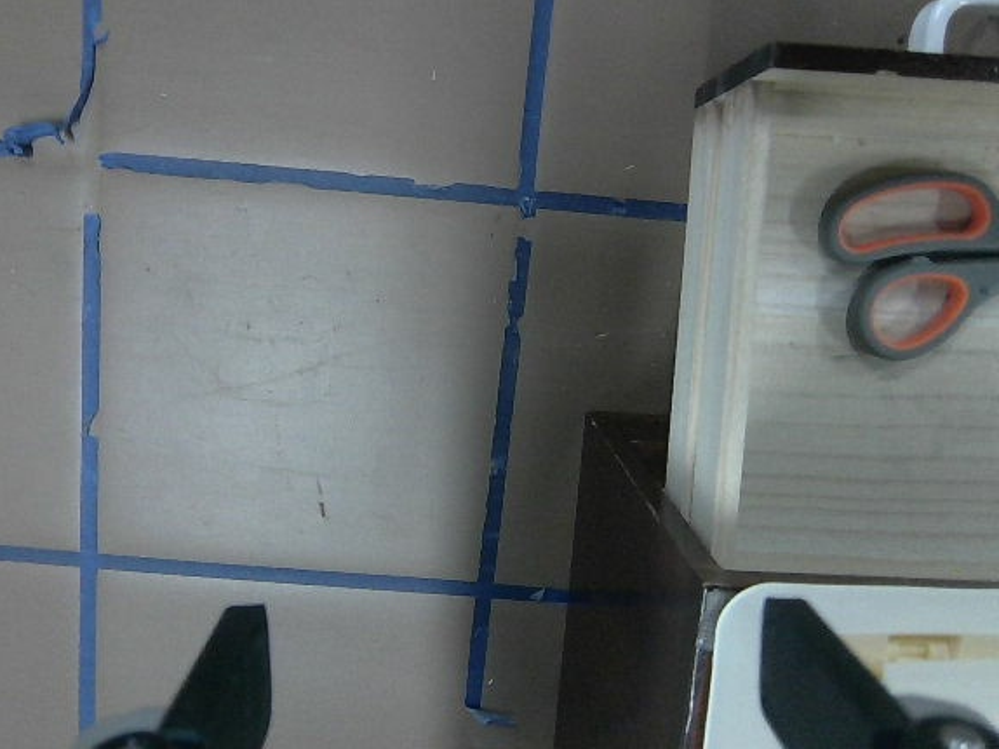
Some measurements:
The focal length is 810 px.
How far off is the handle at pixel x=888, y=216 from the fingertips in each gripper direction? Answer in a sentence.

The TCP reaches the handle at pixel x=888, y=216 after a tool-frame translation of 17.5 cm right, 8.7 cm up and 19.0 cm forward.

